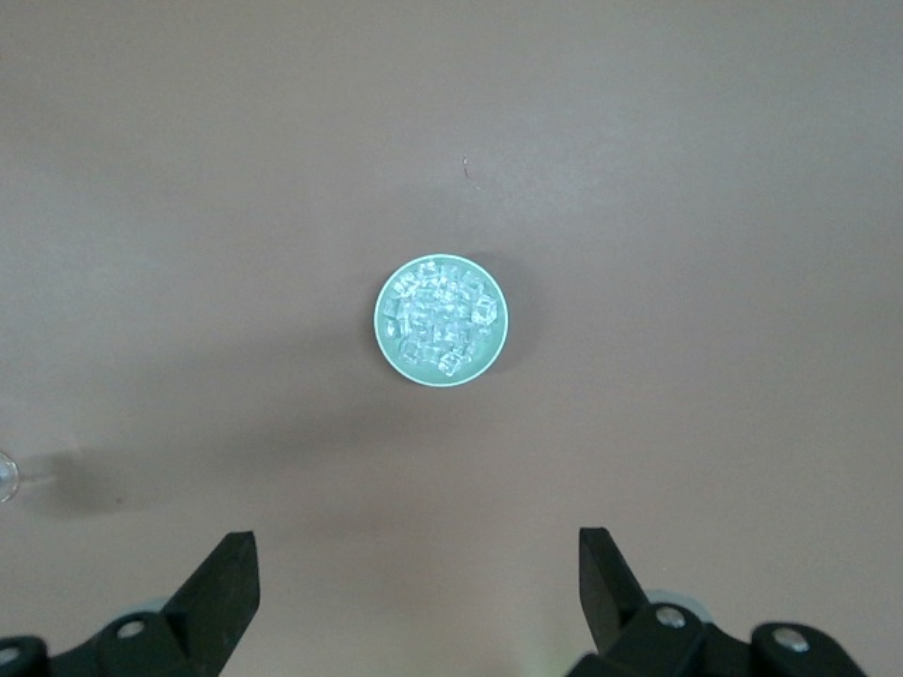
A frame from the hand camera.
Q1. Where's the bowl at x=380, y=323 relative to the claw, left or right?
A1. Left.

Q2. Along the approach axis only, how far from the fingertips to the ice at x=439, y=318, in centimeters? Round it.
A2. 41 centimeters.

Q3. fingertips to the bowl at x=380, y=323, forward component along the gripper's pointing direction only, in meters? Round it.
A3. 0.40 meters.

